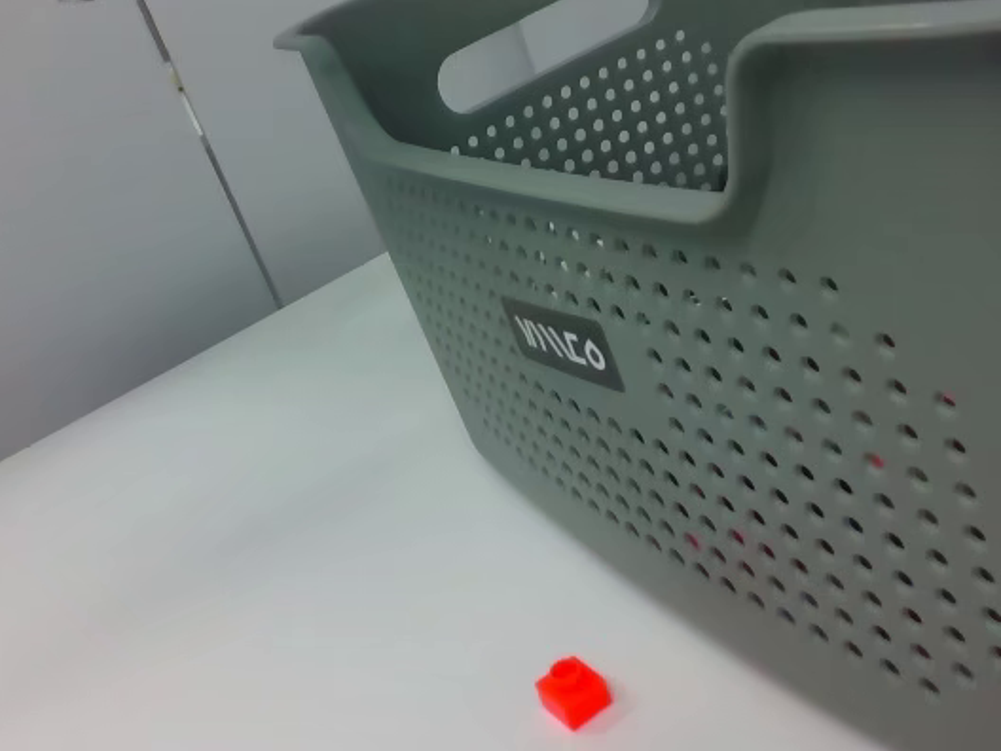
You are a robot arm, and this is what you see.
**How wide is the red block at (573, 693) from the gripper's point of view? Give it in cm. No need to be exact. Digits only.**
2

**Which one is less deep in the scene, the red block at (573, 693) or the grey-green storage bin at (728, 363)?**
grey-green storage bin

